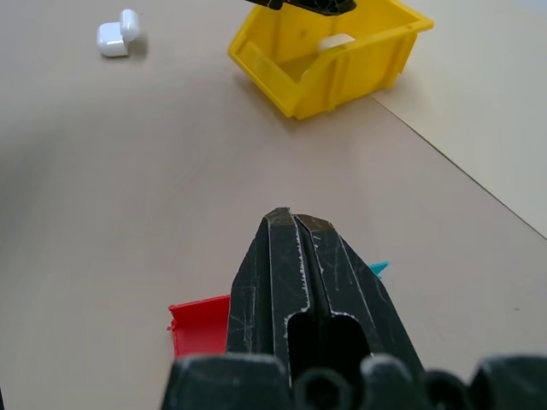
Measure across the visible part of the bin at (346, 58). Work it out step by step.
Physical size ≈ 19.5 cm
Edge pixels: (237, 64), (408, 56)
Size in the image = √((408 − 237)² + (64 − 56)²) = 171 px
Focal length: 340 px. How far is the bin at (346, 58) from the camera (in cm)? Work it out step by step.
Distance from the camera = focal length × physical size ÷ size in the image = 340 × 19.5 ÷ 171 = 38.8 cm
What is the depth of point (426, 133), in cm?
36.0
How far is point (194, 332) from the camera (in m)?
0.21
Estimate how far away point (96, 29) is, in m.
0.45
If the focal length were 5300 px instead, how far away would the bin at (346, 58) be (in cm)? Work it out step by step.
Distance from the camera = focal length × physical size ÷ size in the image = 5300 × 19.5 ÷ 171 = 604.4 cm
